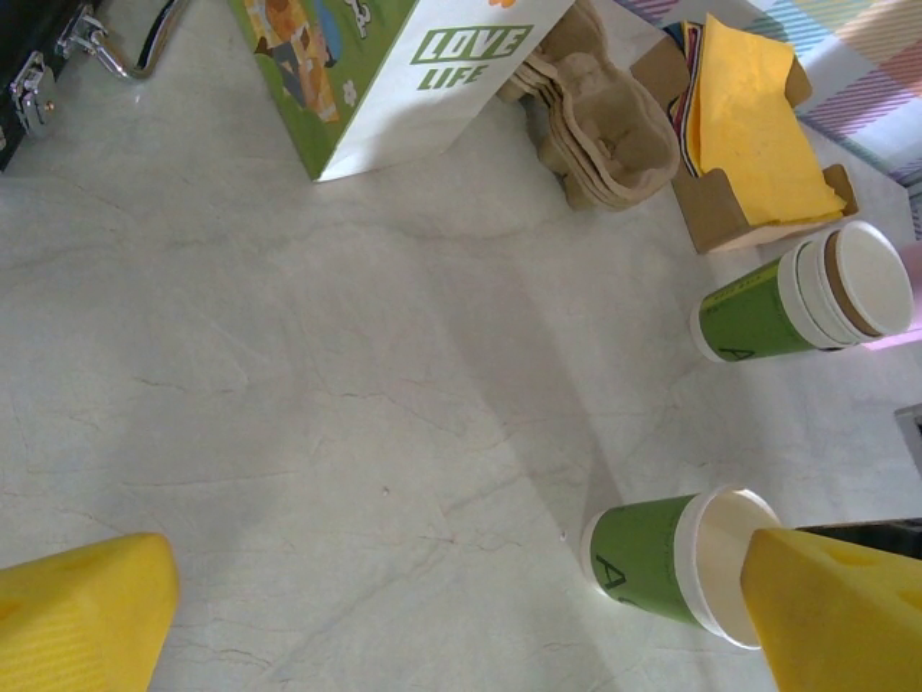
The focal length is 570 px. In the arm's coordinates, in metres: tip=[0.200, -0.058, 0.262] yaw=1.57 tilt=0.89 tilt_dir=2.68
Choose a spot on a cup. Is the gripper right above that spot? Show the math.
Cup: at (677, 560)
Spot straight below the gripper: (233, 541)
Gap right in the picture ≈ 0.220 m
Gap up in the picture ≈ -0.013 m
Picture right, in the arm's axes = (cos(yaw), sin(yaw)) = (cos(1.57), sin(1.57)) = (0.001, 1.000)
Picture up, in the arm's axes = (-sin(yaw), cos(yaw)) = (-1.000, 0.001)
Move = gap right * picture right + gap up * picture up = 0.220 * (0.001, 1.000) + (-0.013) * (-1.000, 0.001) = (0.013, 0.220) m
New position = tip + move = (0.200, -0.058) + (0.013, 0.220) = (0.213, 0.162) m
Distance to move = sqrt(0.013^2 + 0.220^2) = 0.220 m
Lined up (within 0.02 m)? 0.220 >= 0.02, so no
